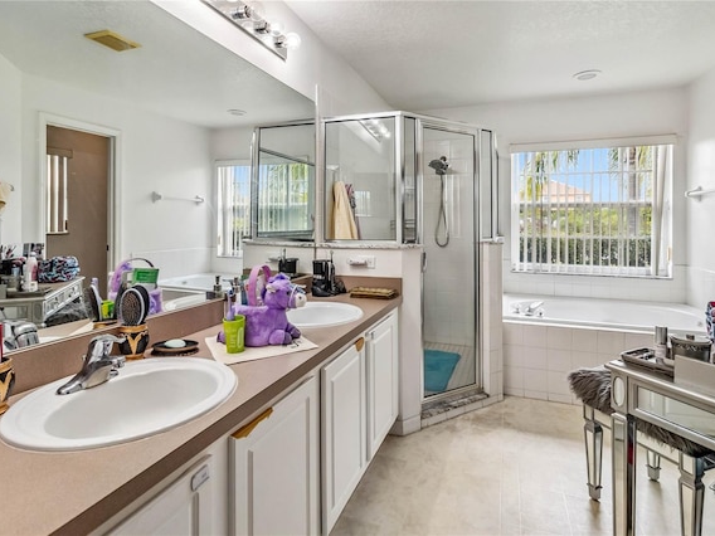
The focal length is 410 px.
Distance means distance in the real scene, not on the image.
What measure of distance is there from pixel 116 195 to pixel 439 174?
2285mm

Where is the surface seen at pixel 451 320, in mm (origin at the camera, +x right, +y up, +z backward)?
(724, -403, -3174)

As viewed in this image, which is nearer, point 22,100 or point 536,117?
point 22,100

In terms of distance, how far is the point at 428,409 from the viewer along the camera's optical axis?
9.20ft

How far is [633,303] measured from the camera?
368cm

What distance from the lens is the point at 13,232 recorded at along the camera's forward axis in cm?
106

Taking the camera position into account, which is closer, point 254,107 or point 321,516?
point 321,516

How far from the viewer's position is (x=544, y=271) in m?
4.08

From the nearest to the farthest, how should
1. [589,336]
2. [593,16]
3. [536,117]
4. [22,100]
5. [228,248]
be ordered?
[22,100]
[228,248]
[593,16]
[589,336]
[536,117]

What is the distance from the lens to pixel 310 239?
8.97 feet

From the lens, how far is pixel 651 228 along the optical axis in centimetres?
376

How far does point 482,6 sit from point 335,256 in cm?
169

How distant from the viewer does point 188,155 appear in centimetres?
165

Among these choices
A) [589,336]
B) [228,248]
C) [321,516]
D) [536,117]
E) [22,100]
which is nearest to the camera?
[22,100]

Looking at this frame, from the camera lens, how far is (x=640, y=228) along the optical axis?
3.80 metres

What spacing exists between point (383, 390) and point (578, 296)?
2.67 meters

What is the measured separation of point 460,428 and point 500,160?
271 cm

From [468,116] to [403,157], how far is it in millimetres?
1922

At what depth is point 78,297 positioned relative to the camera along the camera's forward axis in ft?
4.12

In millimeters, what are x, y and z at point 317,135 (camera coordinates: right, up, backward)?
(-257, 865, -2708)

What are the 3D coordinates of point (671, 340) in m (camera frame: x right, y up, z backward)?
(0.92, -0.21, -1.20)

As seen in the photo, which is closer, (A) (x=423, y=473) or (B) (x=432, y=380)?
(A) (x=423, y=473)

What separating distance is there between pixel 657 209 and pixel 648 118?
2.70 ft
